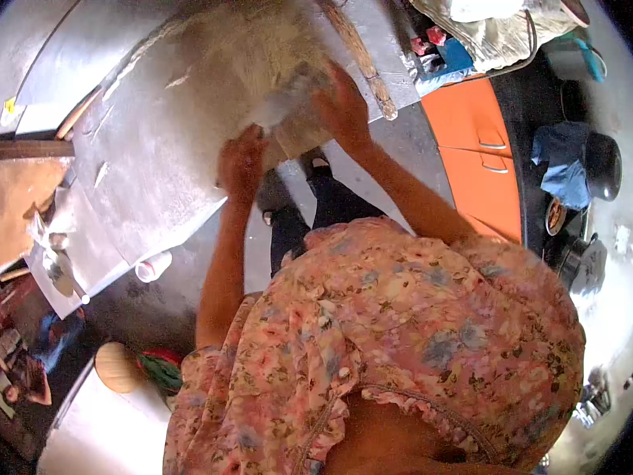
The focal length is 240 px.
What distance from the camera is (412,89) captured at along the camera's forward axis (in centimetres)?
45.1

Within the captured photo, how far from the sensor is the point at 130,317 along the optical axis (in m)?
1.754

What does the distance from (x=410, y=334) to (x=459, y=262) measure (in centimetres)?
10.6

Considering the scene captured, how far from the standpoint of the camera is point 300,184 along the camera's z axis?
133.4 centimetres

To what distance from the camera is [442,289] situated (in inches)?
8.20

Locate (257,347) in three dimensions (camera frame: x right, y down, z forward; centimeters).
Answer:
(-6.2, 11.8, 23.7)

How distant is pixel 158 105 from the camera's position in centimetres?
41.8

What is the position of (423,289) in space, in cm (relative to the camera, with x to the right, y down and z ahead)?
(10.4, 5.0, 21.6)

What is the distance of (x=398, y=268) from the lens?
0.258 m

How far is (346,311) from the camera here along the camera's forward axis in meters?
0.222

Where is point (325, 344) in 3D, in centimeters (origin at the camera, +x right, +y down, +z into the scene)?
(0.8, 9.0, 19.2)

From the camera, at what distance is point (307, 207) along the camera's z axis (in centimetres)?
136.4

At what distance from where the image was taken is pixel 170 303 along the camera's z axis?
168.3cm
